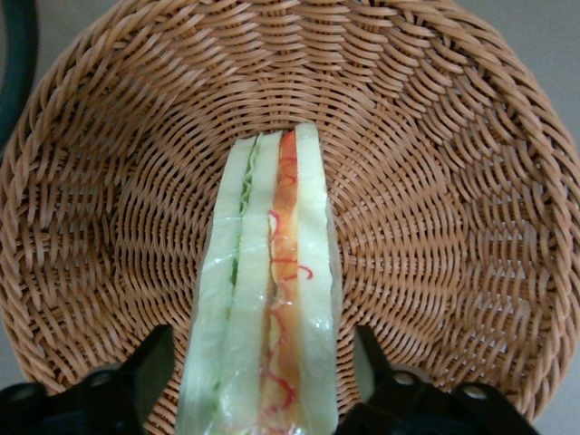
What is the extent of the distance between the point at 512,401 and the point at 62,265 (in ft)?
0.817

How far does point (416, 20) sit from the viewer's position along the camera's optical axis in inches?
6.19

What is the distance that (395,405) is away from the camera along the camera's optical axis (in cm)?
9.5

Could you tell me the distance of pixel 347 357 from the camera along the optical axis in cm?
22.3

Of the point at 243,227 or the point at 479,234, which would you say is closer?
the point at 243,227

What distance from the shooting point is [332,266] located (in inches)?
5.63

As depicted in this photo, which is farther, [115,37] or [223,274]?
[115,37]

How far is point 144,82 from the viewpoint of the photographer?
185 mm

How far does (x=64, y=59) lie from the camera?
16.4cm

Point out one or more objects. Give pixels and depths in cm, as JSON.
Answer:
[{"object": "sandwich", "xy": [268, 299], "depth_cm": 12.7}, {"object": "basket wall", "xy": [453, 182], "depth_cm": 20.2}]

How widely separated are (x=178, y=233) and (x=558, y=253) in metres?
0.201

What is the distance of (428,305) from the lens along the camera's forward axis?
21.1 cm

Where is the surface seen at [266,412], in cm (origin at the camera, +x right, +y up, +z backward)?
(-0.8, -5.8, -10.6)

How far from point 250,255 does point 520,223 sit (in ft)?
0.453

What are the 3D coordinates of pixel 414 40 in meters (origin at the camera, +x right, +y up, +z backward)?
(0.057, 0.085, -0.163)

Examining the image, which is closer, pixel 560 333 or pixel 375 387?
pixel 375 387

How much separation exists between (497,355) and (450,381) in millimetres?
31

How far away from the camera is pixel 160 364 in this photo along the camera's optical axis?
0.136 meters
